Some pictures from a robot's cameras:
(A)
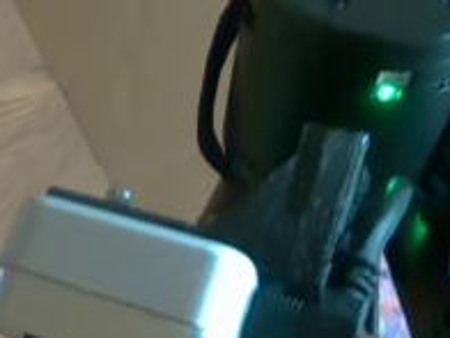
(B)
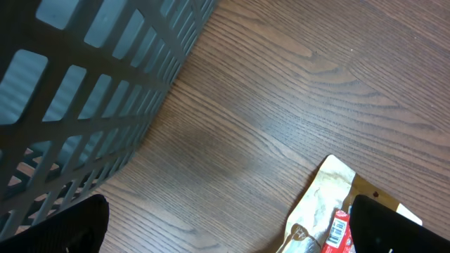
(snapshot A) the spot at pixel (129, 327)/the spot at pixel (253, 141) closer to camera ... The spot at pixel (129, 327).
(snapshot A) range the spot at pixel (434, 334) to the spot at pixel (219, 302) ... 5.5 in.
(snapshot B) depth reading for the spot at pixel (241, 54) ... 11.9 in.
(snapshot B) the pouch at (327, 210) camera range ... 11.3 in.
